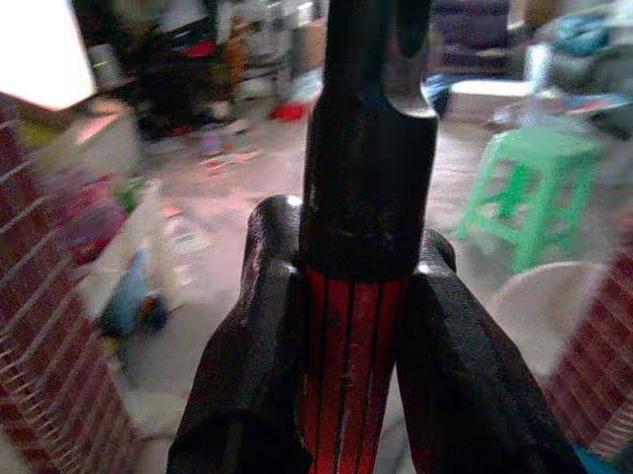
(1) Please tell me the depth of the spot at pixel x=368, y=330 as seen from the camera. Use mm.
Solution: 73
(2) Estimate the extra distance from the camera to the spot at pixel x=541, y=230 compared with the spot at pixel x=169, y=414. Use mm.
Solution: 351
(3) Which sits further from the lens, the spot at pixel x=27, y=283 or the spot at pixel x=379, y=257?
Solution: spot at pixel x=27, y=283
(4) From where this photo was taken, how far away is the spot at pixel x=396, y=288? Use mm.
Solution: 74
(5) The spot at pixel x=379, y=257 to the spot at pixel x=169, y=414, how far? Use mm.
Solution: 1014
